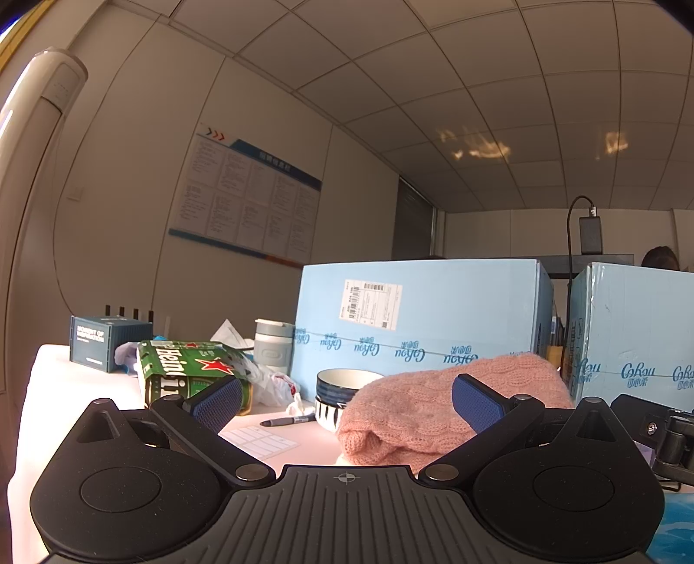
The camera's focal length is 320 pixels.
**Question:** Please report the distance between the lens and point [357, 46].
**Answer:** The camera is 169.2 cm from point [357, 46].

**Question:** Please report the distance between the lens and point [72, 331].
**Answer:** The camera is 46.7 cm from point [72, 331].

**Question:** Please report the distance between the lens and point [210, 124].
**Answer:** The camera is 180.0 cm from point [210, 124].

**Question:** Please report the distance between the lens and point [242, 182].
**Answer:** The camera is 205.1 cm from point [242, 182].

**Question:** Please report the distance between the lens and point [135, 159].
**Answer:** The camera is 146.1 cm from point [135, 159].

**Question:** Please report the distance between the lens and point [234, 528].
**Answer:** The camera is 4.3 cm from point [234, 528].

